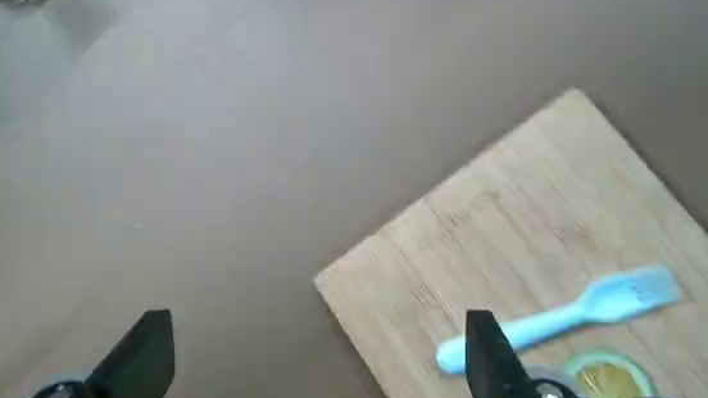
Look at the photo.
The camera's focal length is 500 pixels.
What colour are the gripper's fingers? Black.
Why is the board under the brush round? It isn't round; it has straight edges and corners.
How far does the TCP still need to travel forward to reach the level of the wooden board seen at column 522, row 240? 18.5 cm.
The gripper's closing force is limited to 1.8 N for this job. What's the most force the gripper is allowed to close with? The closing force is limited to 1.8 N.
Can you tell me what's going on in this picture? A gripper's two dark fingers reach in above a plain greyish-brown surface, where a light wooden board holds a blue brush and a small round item with a pale green rim.
